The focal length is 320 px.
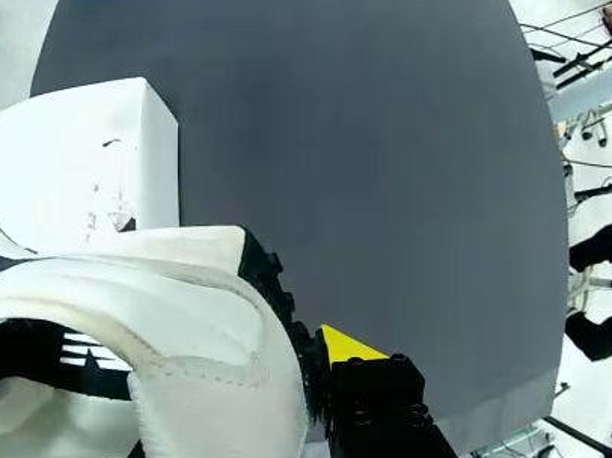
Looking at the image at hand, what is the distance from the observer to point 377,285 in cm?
42.3

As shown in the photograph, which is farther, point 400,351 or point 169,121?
point 400,351

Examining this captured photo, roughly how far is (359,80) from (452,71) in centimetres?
17.6

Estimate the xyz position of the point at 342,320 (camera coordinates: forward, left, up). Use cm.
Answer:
(41.6, -5.0, -12.3)

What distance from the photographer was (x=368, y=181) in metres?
0.425

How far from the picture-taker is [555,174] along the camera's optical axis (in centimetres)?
46.6

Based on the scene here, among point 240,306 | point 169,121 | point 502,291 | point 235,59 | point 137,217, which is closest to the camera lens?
point 240,306

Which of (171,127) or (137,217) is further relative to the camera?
(171,127)

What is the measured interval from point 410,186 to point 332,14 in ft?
0.994

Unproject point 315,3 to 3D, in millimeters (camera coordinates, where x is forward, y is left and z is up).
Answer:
(426, -20, 366)

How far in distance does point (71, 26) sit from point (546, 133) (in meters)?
0.932

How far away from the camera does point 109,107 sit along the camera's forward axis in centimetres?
30.0

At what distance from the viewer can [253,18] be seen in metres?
0.415

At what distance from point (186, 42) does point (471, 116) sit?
0.469 metres

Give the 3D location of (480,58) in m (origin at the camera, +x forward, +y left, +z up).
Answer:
(0.455, -0.322, 0.303)

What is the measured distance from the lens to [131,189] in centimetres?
32.7

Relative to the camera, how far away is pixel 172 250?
0.103 metres

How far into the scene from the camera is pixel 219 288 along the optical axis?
0.082 metres

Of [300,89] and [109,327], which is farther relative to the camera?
[300,89]

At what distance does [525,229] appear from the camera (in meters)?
0.454

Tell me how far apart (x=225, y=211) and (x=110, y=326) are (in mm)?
351

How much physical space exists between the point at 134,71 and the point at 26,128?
0.193m

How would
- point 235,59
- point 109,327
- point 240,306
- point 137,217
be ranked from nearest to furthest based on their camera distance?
point 109,327 < point 240,306 < point 137,217 < point 235,59
